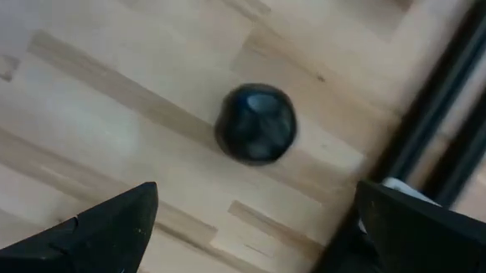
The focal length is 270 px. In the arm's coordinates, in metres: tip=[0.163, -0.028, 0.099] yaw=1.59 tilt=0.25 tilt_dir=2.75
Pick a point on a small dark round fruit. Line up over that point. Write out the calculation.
Small dark round fruit: pixel (256, 123)
Going straight down, the gripper lands at: (242, 161)
Offset right in the picture ≈ 0.008 m
Offset up in the picture ≈ 0.026 m
Picture right, in the arm's axes = (cos(yaw), sin(yaw)) = (cos(1.59), sin(1.59)) = (-0.019, 1.000)
Picture up, in the arm's axes = (-sin(yaw), cos(yaw)) = (-1.000, -0.019)
Move = offset right × picture right + offset up × picture up = 0.008 × (-0.019, 1.000) + 0.026 × (-1.000, -0.019) = (-0.026, 0.008) m
Goal = tip + move = (0.163, -0.028) + (-0.026, 0.008) = (0.137, -0.020) m
Distance to move = √((-0.026)² + 0.008²) = 0.027 m
Lined up before moving (within 0.02 m)? 0.027 ≥ 0.02, so no
